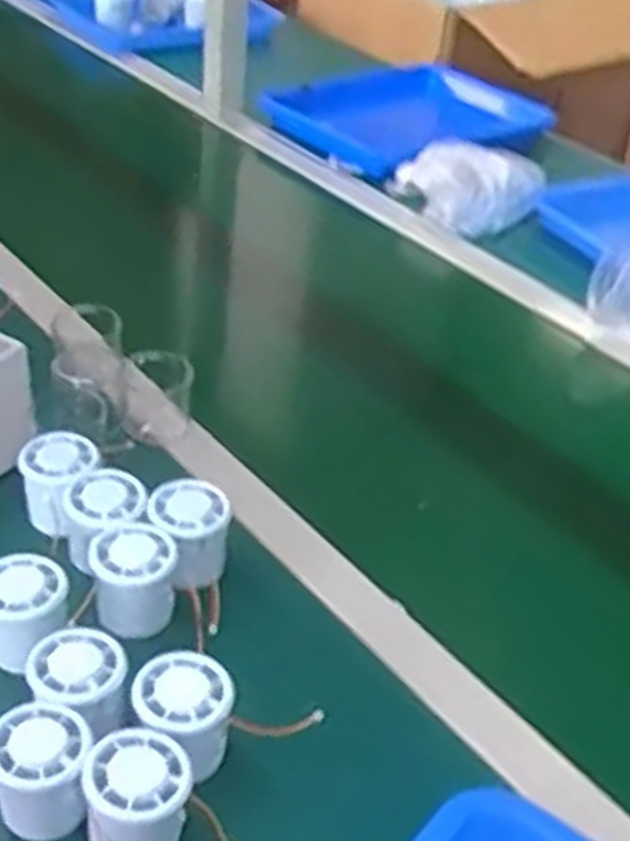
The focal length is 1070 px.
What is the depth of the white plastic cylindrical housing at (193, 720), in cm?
62.5
